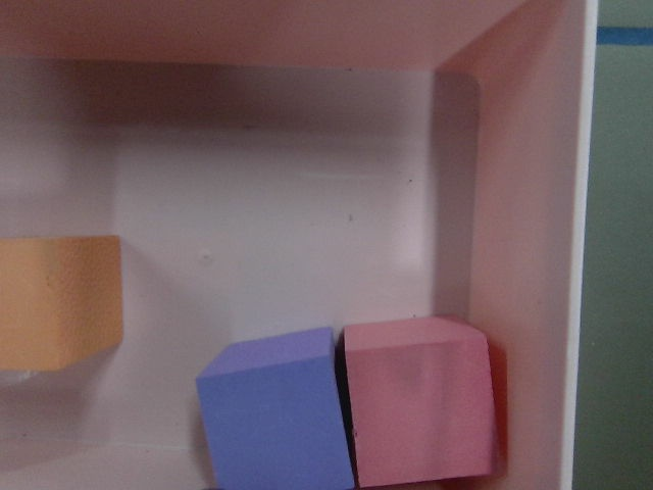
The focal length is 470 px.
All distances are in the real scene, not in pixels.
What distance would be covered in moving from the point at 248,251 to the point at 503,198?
139 mm

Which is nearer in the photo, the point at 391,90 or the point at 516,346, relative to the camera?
the point at 516,346

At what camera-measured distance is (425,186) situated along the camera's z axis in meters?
0.265

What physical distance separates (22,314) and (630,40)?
13.56 inches

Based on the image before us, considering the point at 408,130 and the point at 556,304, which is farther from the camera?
the point at 408,130

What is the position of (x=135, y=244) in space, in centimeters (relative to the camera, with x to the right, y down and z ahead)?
(-11.0, 0.1, 27.0)

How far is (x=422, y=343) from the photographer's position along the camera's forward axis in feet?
0.676

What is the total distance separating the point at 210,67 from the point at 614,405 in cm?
29.8

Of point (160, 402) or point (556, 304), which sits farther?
point (160, 402)

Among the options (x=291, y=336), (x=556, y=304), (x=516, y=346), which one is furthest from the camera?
(x=291, y=336)

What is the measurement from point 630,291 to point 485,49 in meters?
0.156

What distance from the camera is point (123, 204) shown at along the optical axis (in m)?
0.270

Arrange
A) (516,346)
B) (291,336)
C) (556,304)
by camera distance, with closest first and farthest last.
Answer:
(556,304) < (516,346) < (291,336)

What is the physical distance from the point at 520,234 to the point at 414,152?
8.3 cm

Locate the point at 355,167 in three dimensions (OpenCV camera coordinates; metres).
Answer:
(0.016, -0.043, 0.266)

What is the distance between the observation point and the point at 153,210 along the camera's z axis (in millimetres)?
270

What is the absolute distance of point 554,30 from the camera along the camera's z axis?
186mm

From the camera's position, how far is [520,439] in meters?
0.198

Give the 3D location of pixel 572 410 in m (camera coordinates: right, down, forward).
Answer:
(0.086, 0.059, 0.165)

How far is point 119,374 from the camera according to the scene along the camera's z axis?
0.271 meters

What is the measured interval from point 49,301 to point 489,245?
212mm

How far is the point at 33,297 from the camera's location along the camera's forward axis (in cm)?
21.3

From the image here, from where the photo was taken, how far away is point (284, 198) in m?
0.268
